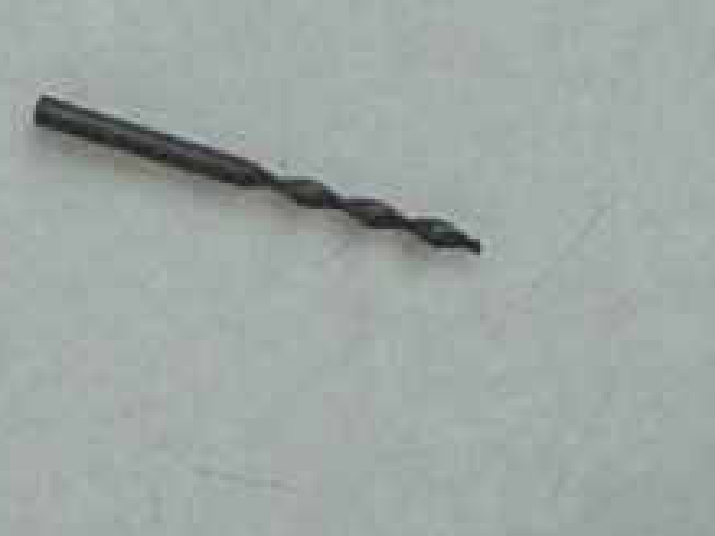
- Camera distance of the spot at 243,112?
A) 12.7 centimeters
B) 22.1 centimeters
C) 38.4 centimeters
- B
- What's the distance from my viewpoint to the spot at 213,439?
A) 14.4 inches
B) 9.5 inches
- B
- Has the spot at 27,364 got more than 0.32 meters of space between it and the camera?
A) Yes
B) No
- B
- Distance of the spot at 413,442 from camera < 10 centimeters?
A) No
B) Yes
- A
